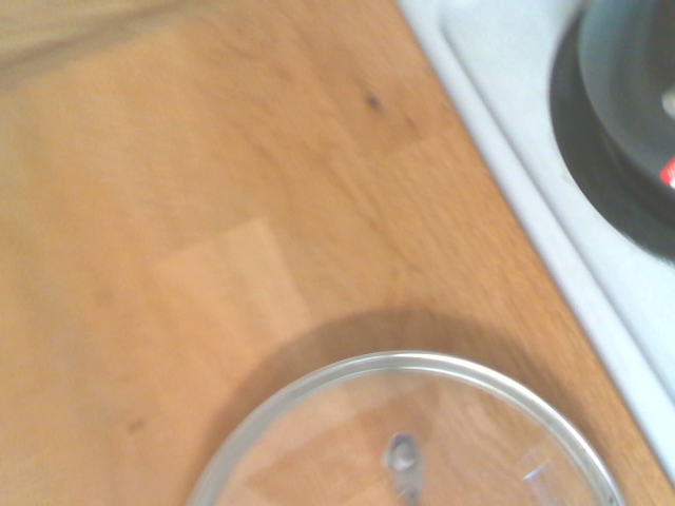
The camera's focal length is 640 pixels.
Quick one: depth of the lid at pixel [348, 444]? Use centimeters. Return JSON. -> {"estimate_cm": 25.1}
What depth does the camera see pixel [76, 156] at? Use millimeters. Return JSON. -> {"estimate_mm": 278}
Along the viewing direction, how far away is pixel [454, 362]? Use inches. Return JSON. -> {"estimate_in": 9.7}
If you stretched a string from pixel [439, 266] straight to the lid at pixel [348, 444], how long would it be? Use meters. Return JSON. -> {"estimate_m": 0.082}
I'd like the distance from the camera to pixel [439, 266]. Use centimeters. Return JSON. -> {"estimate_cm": 27.1}
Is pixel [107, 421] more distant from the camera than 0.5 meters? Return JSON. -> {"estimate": false}
